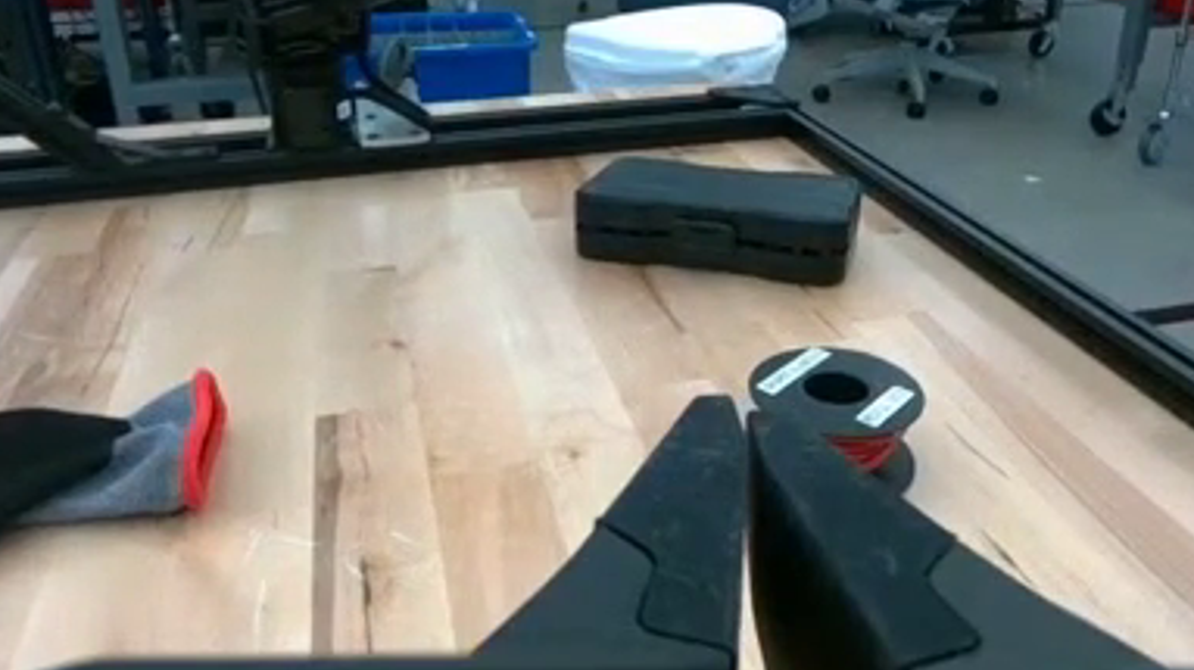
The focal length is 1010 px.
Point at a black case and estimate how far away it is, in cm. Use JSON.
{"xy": [759, 222], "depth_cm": 55.6}
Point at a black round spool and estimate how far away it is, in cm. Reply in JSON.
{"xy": [849, 394], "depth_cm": 39.8}
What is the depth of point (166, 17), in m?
2.903
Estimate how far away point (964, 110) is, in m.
3.657
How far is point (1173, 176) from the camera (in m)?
3.036
